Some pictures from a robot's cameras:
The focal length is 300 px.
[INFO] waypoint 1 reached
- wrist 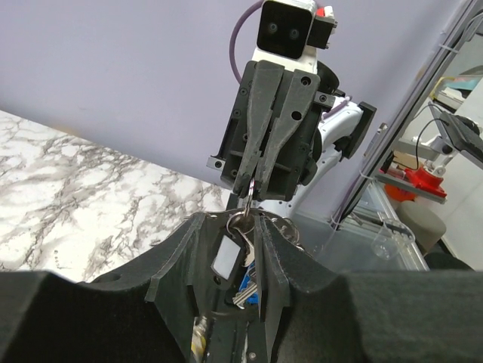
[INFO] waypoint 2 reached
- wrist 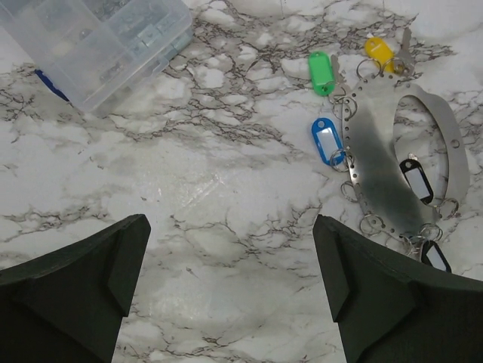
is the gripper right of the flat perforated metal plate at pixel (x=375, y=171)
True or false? false
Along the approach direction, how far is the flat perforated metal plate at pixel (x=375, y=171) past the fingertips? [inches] 4.7 inches
